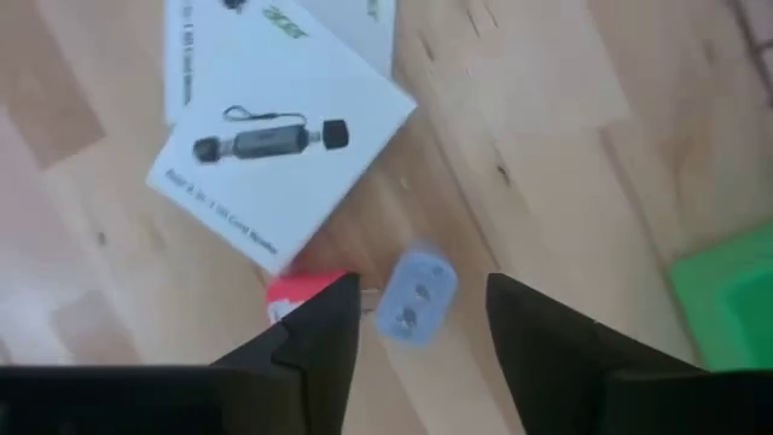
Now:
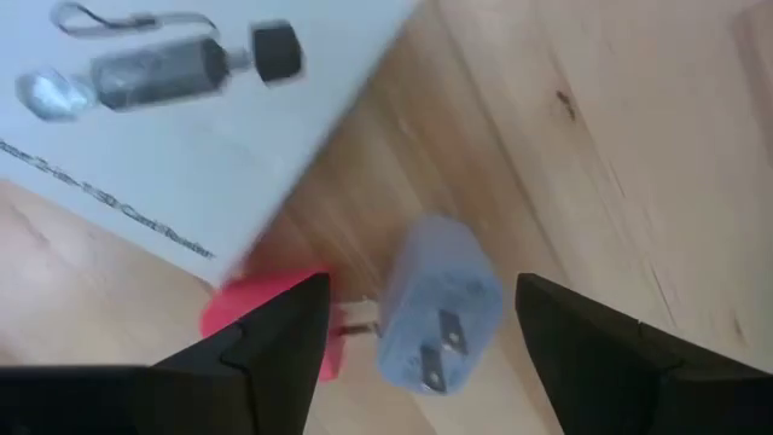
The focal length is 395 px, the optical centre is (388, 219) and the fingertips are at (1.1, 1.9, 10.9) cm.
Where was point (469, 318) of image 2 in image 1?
[434, 289]
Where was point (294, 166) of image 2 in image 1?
[334, 199]
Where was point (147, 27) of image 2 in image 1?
[270, 118]
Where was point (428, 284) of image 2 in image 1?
[410, 268]
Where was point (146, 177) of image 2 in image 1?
[249, 198]
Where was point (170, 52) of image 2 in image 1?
[279, 131]
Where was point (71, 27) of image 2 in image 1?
[232, 116]
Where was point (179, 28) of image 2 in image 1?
[286, 119]
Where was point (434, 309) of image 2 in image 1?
[413, 284]
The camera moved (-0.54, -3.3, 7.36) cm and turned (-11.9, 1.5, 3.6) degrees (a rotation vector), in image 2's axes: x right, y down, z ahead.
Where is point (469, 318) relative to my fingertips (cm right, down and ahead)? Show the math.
Match in image 1: (434, 289)
Lens distortion: small
Corrected for the turn = (434, 289) rotated by (11.9, -1.5, -3.6) degrees = (425, 204)
Disparity in y = 204 - 318 = -114 px
Pixels from centre = 204 - 219 = -15 px
Depth = (focal length · move down - pixels from centre · move ahead) / disparity = (395 · (-3.3) - (-15) · 7.36) / (-114) = (-1303.5 - (-110.4)) / (-114) = -1193.1 / (-114) = 10.5 cm
Right of the camera = (x - centre x) · depth / focal length = (469 - 388) · 10.5 / 395 = 2.2 cm
Down from the camera = (y - centre y) · depth / focal length = (318 - 219) · 10.5 / 395 = 2.6 cm
Offset = (right, down, depth) - fingertips = (2.2, 2.6, 10.5) - (1.1, 1.9, 10.9) = (1.1, 0.7, -0.4) cm
Would closing now pinch that exact spot? yes
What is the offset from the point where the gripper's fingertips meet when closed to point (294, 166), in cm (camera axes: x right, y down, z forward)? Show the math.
Match in image 1: (334, 199)
Lens distortion: small
Corrected for the turn = (334, 199) rotated by (11.9, -1.5, -3.6) degrees = (318, 118)
Disparity in y = 118 - 166 = -48 px
Pixels from centre = 118 - 219 = -101 px
Depth = (focal length · move down - pixels from centre · move ahead) / disparity = (395 · (-3.3) - (-101) · 7.36) / (-48) = (-1303.5 - (-743.36)) / (-48) = -560.14 / (-48) = 11.7 cm
Right of the camera = (x - centre x) · depth / focal length = (294 - 388) · 11.7 / 395 = -2.8 cm
Down from the camera = (y - centre y) · depth / focal length = (166 - 219) · 11.7 / 395 = -1.6 cm
Offset = (right, down, depth) - fingertips = (-2.8, -1.6, 11.7) - (1.1, 1.9, 10.9) = (-3.9, -3.5, 0.8) cm
Would closing now pinch that exact spot? no
